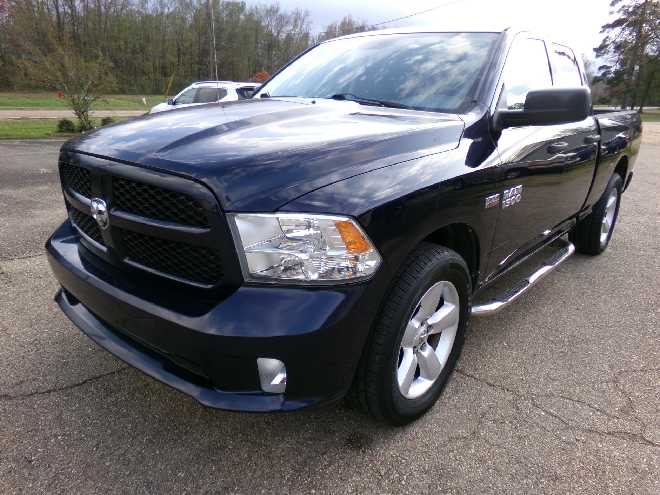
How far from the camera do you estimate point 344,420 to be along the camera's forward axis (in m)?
2.16

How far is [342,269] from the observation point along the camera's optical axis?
61.6 inches

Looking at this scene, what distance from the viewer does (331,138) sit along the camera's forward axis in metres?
1.86

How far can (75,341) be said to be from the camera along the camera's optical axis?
267 cm

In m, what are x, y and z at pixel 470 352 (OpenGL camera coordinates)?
(0.83, -0.62, -2.79)

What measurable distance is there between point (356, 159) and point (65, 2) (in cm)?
5398

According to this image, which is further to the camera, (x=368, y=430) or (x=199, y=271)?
(x=368, y=430)

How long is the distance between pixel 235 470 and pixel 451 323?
45.1 inches

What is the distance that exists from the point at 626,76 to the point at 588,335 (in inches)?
2467

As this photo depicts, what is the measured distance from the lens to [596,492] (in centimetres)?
181

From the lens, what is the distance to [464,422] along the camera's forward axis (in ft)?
7.12

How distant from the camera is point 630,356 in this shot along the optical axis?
281 centimetres

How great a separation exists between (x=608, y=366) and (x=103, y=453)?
8.65ft

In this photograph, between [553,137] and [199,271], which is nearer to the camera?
[199,271]

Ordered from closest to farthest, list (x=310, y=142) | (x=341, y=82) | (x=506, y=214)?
(x=310, y=142), (x=506, y=214), (x=341, y=82)

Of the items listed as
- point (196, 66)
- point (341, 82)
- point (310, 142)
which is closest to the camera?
point (310, 142)

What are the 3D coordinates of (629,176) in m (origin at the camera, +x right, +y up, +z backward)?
(3.12, 0.74, -4.90)

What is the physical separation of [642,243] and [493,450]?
4199 mm

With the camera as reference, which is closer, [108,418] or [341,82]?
[108,418]

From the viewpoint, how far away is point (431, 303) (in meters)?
2.05

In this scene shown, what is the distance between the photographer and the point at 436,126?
7.03 ft

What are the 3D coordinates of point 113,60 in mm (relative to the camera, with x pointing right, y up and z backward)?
(-21691, 18816, -47169)

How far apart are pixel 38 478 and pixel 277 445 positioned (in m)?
0.90
